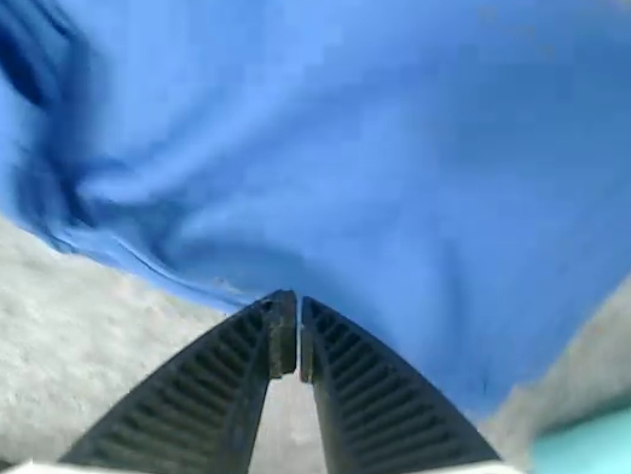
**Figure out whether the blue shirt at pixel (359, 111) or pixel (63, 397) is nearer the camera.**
The blue shirt at pixel (359, 111).

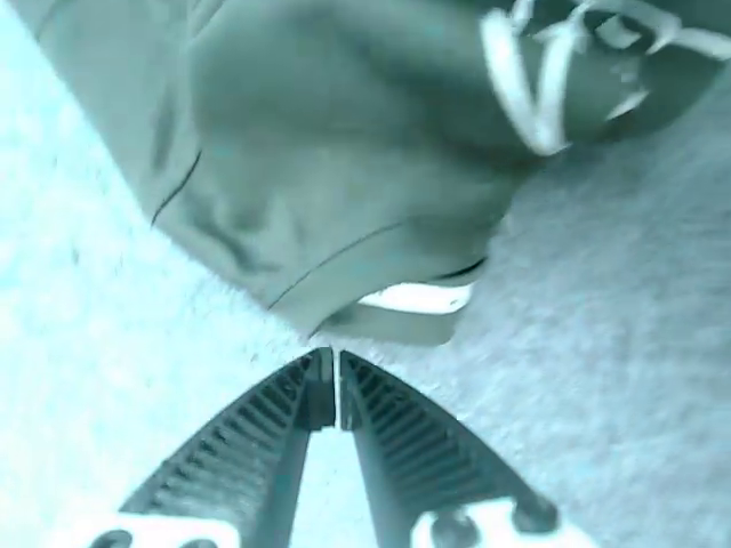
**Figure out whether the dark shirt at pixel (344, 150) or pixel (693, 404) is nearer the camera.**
The dark shirt at pixel (344, 150).

